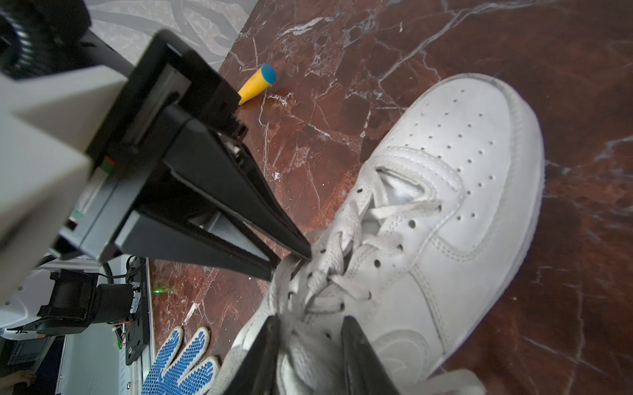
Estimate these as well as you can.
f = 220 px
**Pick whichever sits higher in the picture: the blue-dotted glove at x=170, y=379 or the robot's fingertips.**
In the picture, the robot's fingertips appear higher than the blue-dotted glove at x=170, y=379.

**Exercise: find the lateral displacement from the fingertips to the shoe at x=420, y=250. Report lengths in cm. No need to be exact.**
6 cm to the right, roughly.

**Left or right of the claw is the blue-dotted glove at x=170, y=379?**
Should be left.

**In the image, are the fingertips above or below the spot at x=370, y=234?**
The fingertips appear below the spot at x=370, y=234 in the image.

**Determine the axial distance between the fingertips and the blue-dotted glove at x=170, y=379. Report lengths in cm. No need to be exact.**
Something like 11 cm.

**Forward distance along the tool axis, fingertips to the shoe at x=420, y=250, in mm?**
It's 25 mm.

